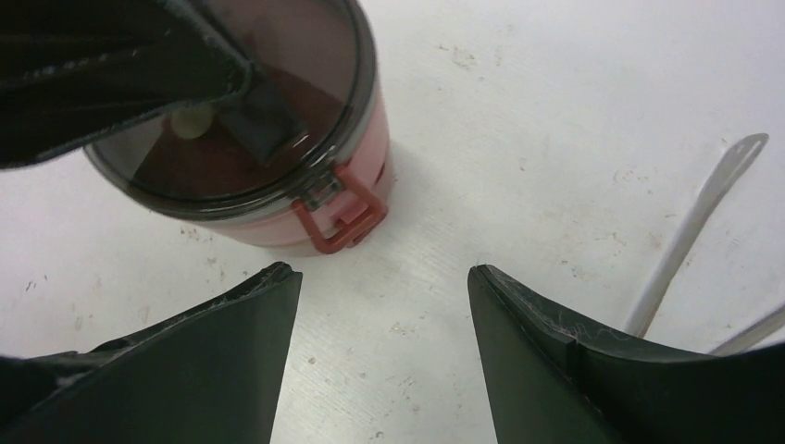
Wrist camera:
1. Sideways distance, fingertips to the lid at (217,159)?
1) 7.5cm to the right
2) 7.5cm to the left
2
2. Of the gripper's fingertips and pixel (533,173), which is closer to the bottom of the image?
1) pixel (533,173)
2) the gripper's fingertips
2
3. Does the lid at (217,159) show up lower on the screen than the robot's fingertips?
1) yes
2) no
2
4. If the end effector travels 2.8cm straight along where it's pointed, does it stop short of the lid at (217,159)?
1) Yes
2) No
1
